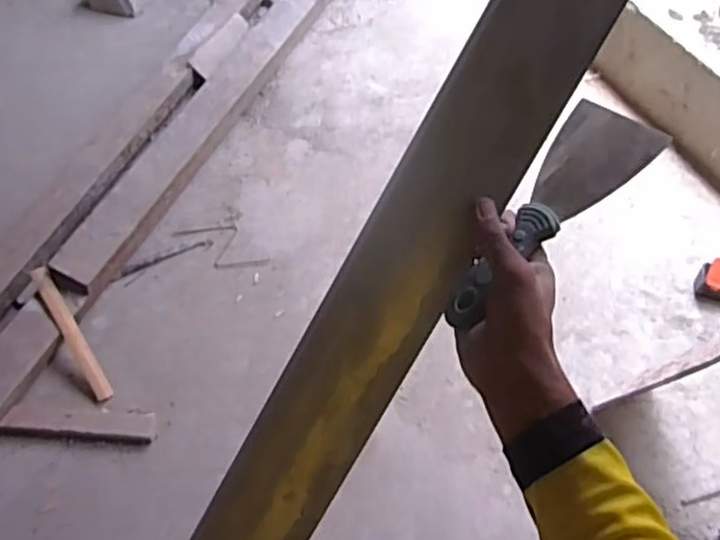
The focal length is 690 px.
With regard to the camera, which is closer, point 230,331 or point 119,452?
point 119,452

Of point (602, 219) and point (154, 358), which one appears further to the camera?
point (602, 219)

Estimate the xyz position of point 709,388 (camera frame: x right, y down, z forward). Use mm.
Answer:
(803, 272, 1589)

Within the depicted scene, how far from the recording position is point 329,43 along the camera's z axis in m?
2.308

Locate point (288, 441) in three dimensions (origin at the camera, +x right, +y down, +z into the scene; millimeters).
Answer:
(-52, 123, 494)

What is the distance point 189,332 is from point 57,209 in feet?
1.616

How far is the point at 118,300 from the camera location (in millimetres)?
1732

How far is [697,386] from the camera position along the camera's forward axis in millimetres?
1591

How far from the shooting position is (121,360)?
165.3cm

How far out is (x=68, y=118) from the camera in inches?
80.01

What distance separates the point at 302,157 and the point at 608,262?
35.93 inches

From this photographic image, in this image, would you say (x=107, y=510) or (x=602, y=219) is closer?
(x=107, y=510)

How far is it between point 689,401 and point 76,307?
56.58 inches

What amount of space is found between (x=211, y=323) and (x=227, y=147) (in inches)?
24.34

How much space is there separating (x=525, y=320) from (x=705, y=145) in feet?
5.661

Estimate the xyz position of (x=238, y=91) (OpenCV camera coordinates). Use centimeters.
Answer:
(-35.7, -52.0, 200.2)

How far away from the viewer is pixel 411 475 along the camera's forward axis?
57.80 inches

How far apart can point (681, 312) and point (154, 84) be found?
159.8 centimetres

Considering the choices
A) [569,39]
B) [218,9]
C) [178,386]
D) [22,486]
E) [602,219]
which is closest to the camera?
[569,39]

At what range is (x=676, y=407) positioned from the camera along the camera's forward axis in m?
1.567

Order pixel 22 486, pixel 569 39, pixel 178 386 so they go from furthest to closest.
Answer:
pixel 178 386, pixel 22 486, pixel 569 39

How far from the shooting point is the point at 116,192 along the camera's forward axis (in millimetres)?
1783

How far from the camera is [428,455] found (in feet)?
4.883
